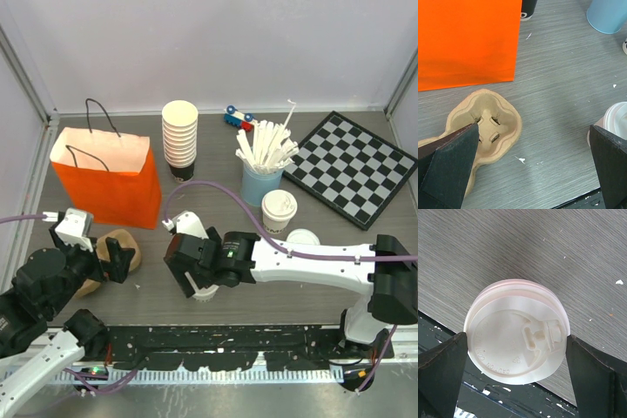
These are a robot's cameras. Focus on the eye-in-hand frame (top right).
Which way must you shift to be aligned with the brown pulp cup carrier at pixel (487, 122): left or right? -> Left.
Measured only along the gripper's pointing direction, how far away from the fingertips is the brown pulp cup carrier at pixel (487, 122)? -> It's 11.2 centimetres.
